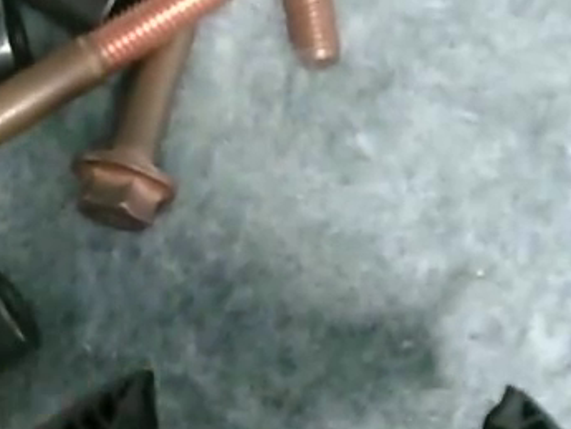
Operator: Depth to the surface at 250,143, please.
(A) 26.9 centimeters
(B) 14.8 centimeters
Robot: B
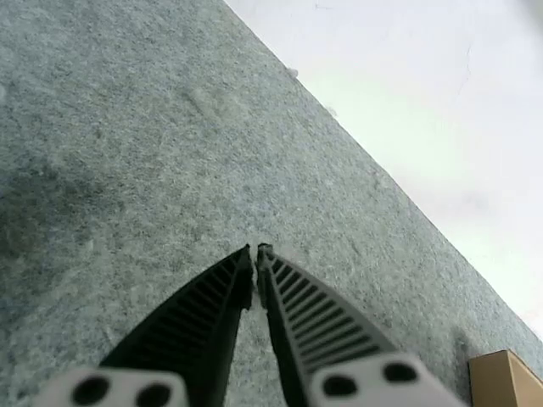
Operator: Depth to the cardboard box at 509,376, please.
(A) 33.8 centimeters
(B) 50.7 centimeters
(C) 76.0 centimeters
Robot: A
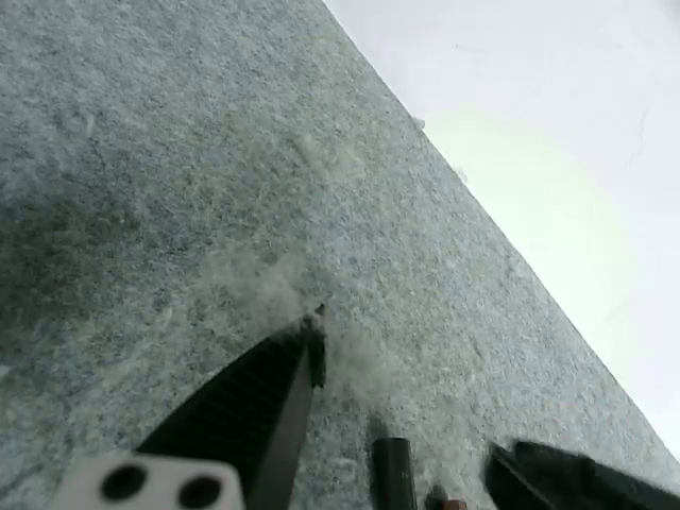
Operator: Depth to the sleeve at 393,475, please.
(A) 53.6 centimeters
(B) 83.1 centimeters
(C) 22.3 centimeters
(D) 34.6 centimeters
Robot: C
